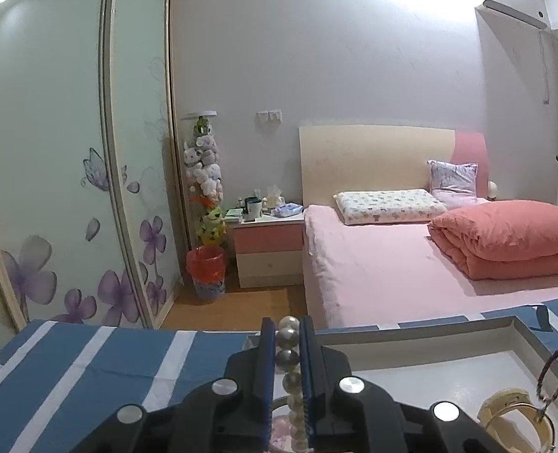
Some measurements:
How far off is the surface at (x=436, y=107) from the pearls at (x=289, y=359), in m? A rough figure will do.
2.4
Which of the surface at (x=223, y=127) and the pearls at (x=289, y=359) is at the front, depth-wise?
pearls at (x=289, y=359)
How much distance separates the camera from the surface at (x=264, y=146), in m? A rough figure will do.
2.1
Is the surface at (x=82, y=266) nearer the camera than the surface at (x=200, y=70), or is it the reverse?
surface at (x=82, y=266)
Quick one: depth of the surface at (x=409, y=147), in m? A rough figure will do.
2.0
